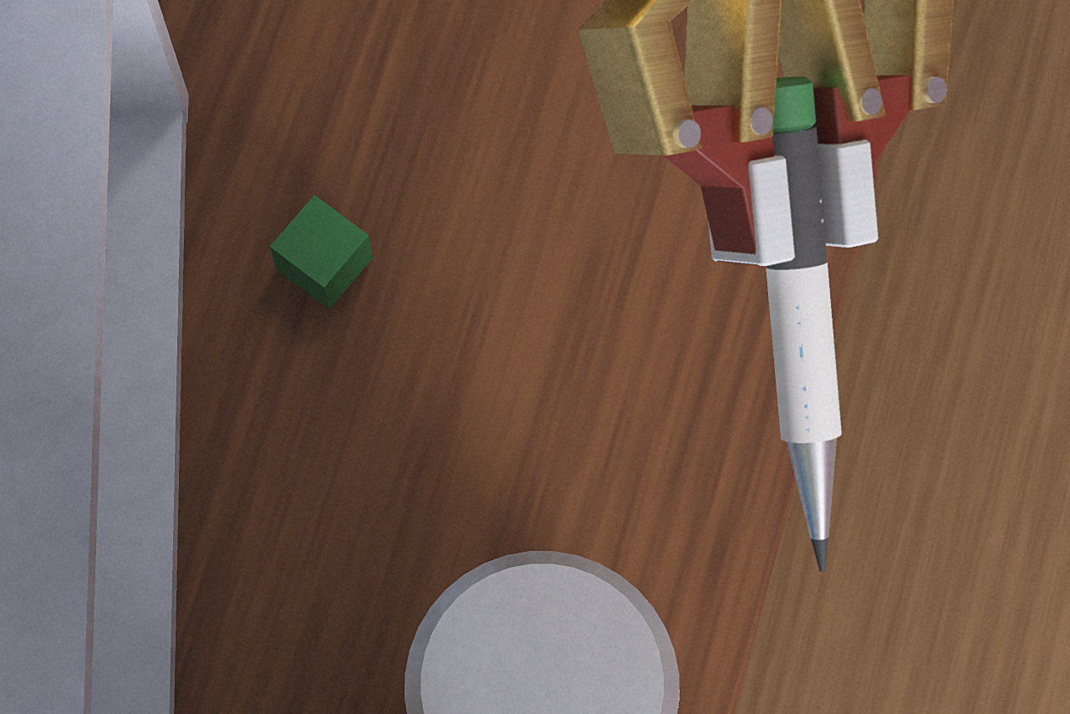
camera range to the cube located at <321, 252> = 68.6 cm
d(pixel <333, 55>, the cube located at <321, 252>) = 7.6 cm
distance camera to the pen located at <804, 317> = 39.9 cm
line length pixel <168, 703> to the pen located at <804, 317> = 31.8 cm
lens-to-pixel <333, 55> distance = 72.8 cm
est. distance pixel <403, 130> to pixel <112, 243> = 9.7 cm
